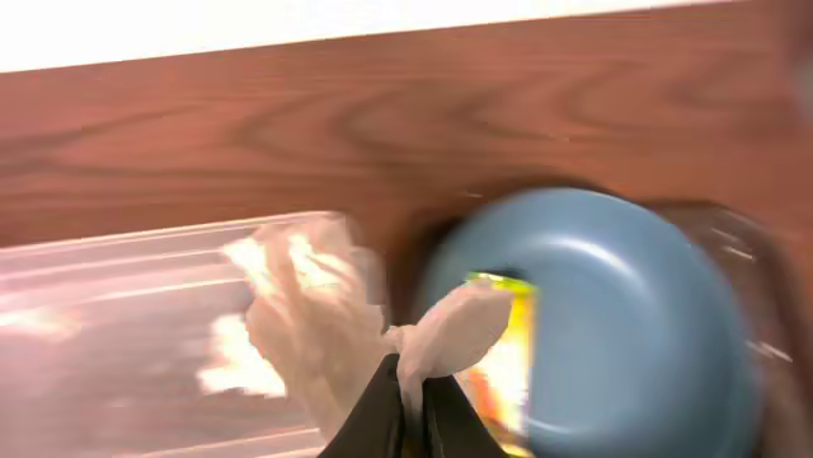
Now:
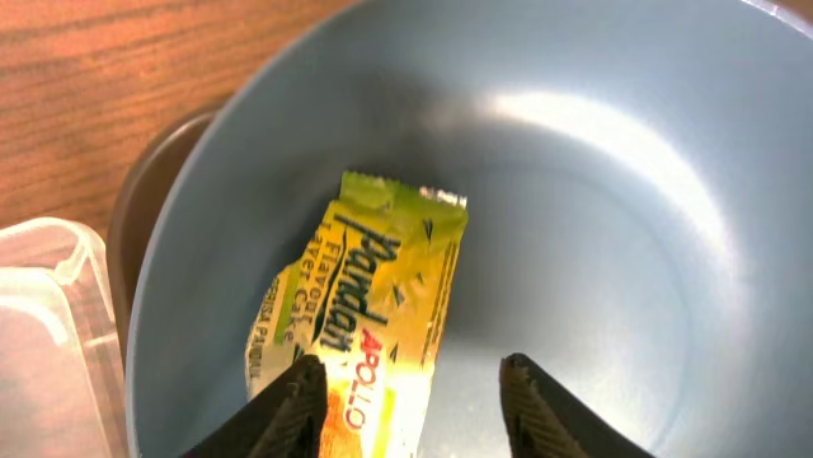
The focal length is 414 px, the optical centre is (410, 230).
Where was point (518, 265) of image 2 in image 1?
[561, 317]
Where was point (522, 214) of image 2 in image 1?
[565, 294]
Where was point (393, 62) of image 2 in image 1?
[523, 221]
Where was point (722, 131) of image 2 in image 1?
[653, 273]
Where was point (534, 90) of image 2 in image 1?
[577, 242]
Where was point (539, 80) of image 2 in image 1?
[580, 238]
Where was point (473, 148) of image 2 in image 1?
[546, 261]
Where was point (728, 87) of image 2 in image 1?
[655, 256]
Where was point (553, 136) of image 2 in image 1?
[583, 262]
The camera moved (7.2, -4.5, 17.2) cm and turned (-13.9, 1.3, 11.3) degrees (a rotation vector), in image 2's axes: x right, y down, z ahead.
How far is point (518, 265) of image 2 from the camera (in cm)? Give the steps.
Same point in image 1: (561, 317)
Lens distortion: small
With the camera's turn undone = (561, 317) rotated by (13.9, -1.3, -11.3) degrees = (553, 186)
Disparity in y = 186 - 265 = -79 px
Pixels from centre = 186 - 230 = -44 px
Depth = (focal length × move down - pixels from centre × move ahead) / disparity = (414 × (-4.5) - (-44) × 17.2) / (-79) = (-1863 - (-756.8)) / (-79) = -1106.2 / (-79) = 14.0 cm
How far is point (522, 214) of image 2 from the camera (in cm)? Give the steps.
Same point in image 1: (565, 294)
Lens distortion: small
With the camera's turn undone = (565, 294) rotated by (13.9, -1.3, -11.3) degrees = (554, 163)
Disparity in y = 163 - 214 = -51 px
Pixels from centre = 163 - 230 = -67 px
Depth = (focal length × move down - pixels from centre × move ahead) / disparity = (414 × (-4.5) - (-67) × 17.2) / (-51) = (-1863 - (-1152.4)) / (-51) = -710.6 / (-51) = 13.9 cm
